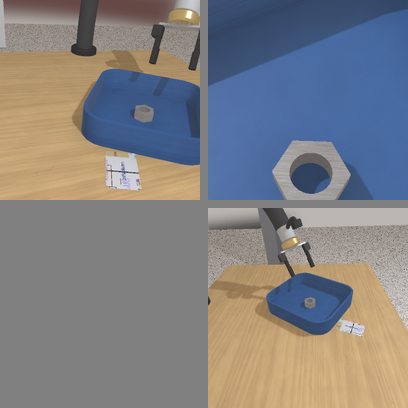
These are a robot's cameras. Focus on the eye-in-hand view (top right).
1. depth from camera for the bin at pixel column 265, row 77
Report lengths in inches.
about 11in
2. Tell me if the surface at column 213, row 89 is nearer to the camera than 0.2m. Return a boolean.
false
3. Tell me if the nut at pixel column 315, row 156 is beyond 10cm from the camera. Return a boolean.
true
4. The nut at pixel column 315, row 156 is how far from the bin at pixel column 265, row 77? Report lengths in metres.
about 0.07m
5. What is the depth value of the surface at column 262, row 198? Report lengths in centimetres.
about 26cm
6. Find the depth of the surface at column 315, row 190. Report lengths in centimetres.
about 26cm
